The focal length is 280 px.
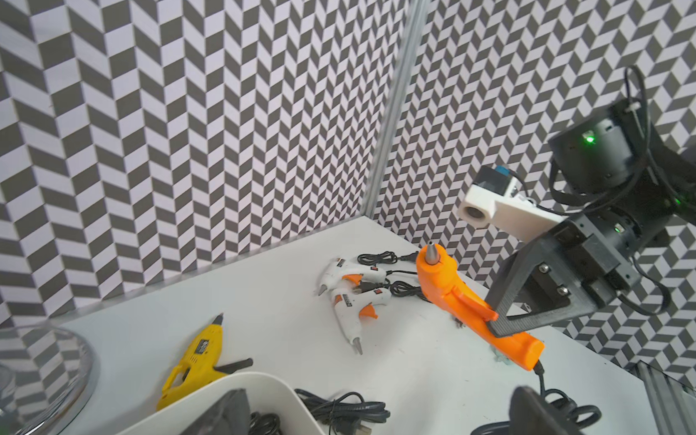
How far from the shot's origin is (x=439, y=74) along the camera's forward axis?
2.252ft

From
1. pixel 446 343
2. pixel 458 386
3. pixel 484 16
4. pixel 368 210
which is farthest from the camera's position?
pixel 368 210

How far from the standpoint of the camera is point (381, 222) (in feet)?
2.89

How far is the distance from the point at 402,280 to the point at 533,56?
50.4cm

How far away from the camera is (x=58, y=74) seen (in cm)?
30.4

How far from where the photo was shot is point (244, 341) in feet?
1.27

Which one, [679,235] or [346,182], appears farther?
[346,182]

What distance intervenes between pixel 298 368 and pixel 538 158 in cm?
60.5

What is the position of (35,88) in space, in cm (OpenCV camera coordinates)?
(-30.6, -11.8, 29.6)

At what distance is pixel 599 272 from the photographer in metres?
0.20

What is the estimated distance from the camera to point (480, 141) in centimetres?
65.5

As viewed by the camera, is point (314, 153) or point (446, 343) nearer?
point (446, 343)

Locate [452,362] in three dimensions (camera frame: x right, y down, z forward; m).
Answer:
(0.165, 0.215, 0.426)

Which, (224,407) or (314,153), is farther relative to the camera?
(314,153)

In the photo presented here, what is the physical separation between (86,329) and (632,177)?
59.6 cm

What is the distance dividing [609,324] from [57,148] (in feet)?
3.14

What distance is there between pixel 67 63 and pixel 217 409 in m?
0.39

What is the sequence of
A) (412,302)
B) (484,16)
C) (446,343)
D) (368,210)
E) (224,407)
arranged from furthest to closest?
(368,210) > (484,16) > (412,302) > (446,343) > (224,407)

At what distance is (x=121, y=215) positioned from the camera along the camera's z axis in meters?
0.40

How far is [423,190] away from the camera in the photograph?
2.538ft

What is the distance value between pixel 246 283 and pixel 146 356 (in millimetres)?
166

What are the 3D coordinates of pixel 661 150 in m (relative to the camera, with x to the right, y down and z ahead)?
(0.262, -0.053, 0.223)

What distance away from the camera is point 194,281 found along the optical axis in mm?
461
